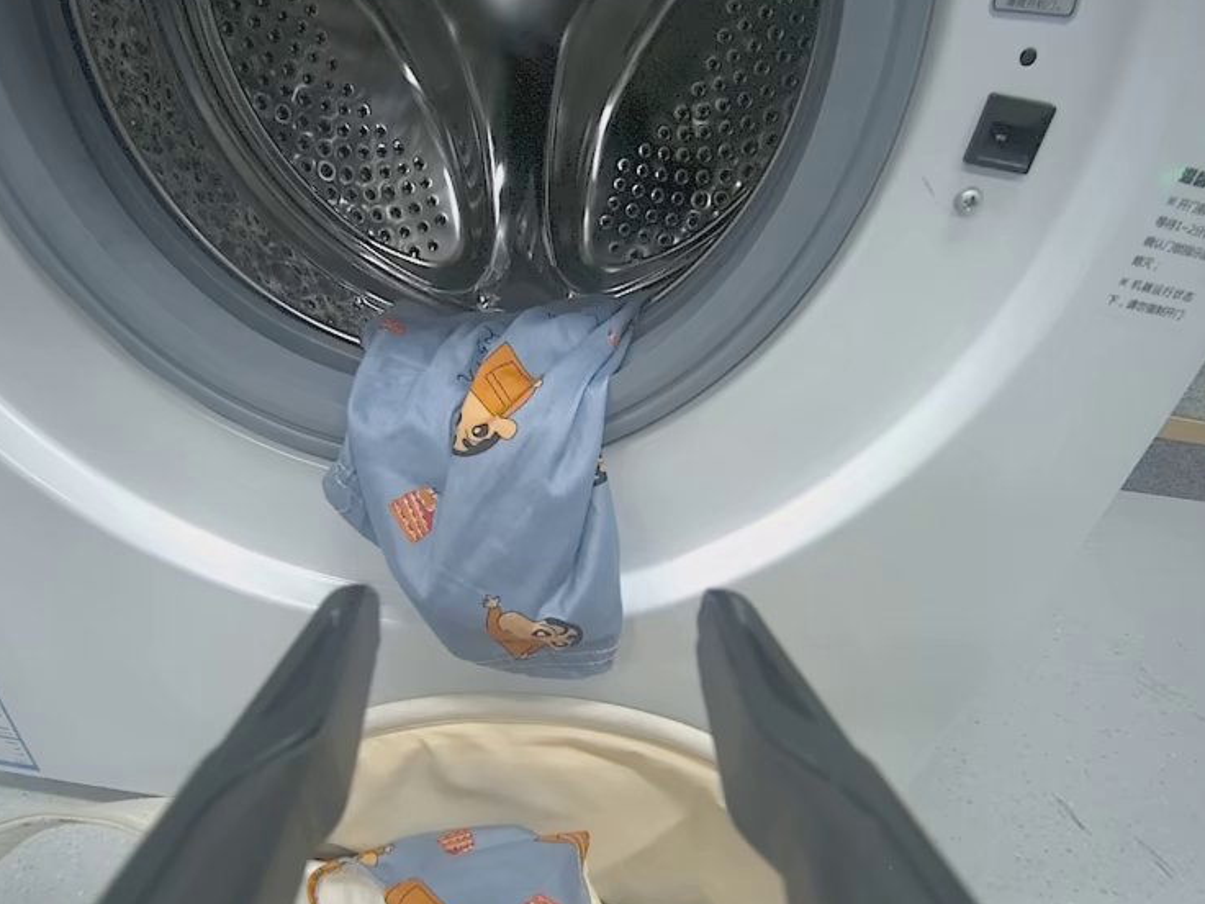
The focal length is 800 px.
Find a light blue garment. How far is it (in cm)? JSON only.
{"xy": [462, 482], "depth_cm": 32.1}
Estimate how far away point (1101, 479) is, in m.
0.308
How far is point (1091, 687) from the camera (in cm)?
74.6
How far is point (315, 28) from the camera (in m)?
0.523
